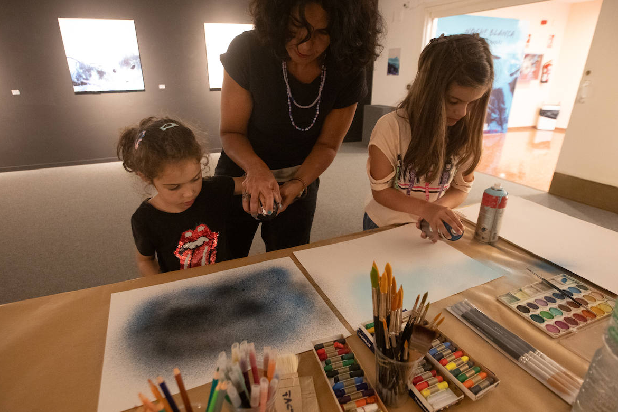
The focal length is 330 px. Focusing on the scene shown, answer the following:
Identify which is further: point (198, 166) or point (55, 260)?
point (55, 260)

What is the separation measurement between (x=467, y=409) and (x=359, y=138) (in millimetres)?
5342

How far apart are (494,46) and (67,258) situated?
6028 millimetres

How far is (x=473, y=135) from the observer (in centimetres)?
110

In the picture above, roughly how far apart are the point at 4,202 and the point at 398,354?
13.1ft

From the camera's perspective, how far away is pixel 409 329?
466 mm

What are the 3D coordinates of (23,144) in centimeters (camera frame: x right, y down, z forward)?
(-345, -74, 385)

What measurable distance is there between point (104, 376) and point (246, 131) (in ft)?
2.74

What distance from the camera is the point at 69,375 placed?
54 centimetres

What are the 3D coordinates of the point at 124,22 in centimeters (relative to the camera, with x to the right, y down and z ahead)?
(-217, -216, 375)

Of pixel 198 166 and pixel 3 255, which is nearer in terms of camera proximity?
pixel 198 166

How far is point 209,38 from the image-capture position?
13.7ft

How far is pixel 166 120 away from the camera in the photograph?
3.12 ft

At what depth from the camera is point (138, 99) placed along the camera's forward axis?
162 inches

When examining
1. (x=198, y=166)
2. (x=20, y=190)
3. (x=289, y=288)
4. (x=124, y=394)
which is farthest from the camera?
(x=20, y=190)

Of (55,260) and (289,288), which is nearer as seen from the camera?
(289,288)

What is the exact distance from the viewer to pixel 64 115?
3.90m

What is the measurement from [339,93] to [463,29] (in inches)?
187

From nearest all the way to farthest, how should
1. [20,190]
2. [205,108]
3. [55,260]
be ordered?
[55,260] → [20,190] → [205,108]

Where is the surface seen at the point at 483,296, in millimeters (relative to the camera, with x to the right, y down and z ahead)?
(383, 198, 754)

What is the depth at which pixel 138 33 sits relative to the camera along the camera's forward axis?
383 centimetres

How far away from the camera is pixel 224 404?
1.44 feet

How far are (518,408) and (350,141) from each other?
5.18m
